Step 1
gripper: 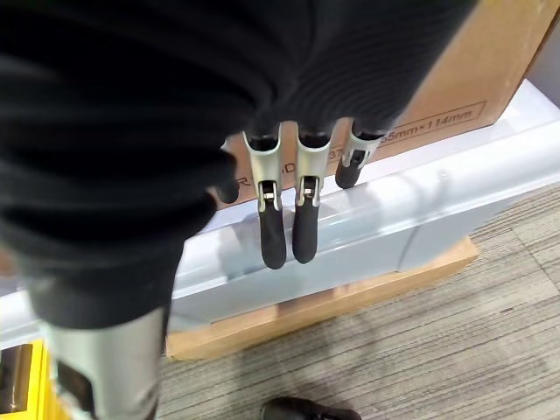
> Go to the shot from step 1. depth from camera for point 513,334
Around 0.62 m.
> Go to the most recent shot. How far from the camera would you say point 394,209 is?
Around 0.19 m.
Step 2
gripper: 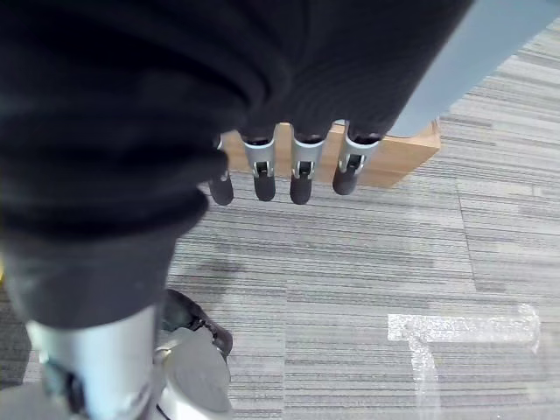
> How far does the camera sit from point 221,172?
Around 0.08 m.
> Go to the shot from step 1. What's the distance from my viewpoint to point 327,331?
Around 0.68 m.
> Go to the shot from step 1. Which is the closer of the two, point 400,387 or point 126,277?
Point 126,277.
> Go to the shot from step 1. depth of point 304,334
Around 0.68 m.
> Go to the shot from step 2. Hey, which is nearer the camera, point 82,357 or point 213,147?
Point 213,147.
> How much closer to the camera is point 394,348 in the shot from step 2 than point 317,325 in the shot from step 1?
0.09 m.
